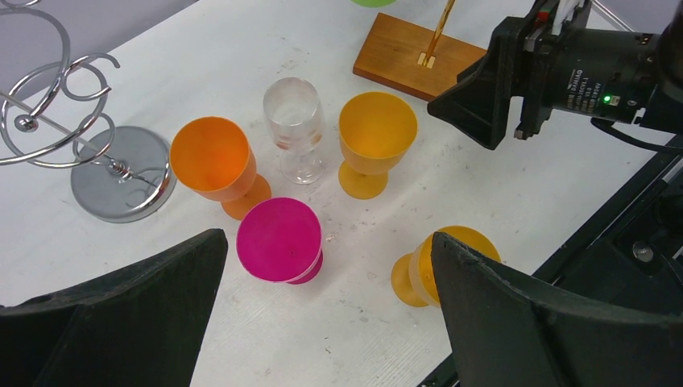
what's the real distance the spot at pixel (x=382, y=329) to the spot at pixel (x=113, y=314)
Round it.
It comes to 44 centimeters.
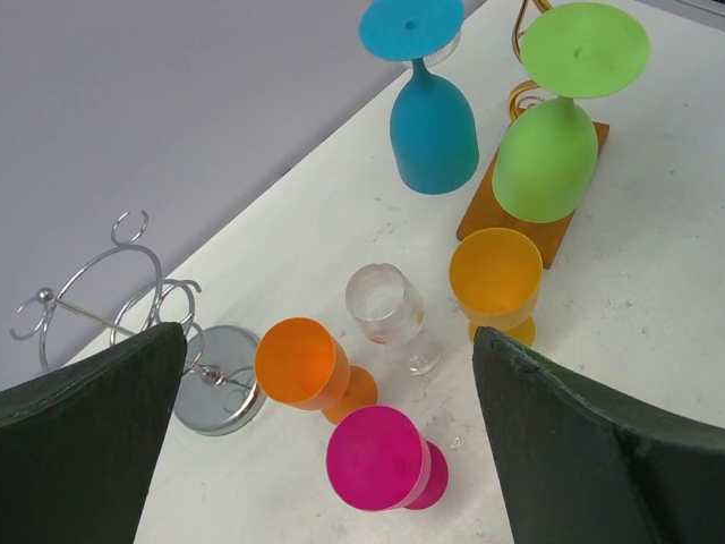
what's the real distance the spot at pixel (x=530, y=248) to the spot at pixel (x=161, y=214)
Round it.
It comes to 52 centimeters.
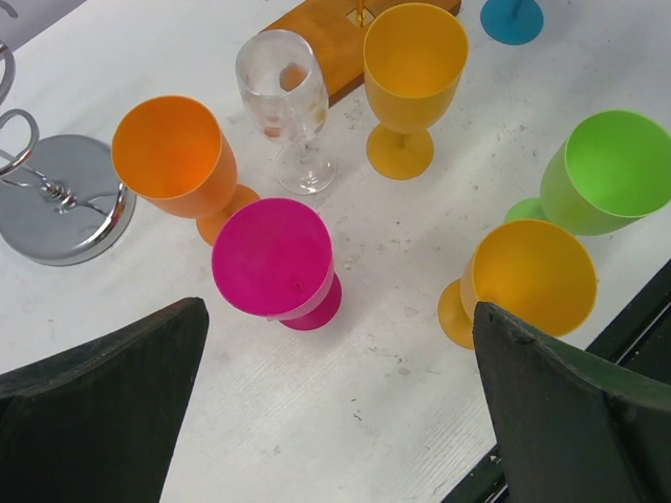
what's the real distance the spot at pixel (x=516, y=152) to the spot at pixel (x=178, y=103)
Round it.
It comes to 35 centimeters.
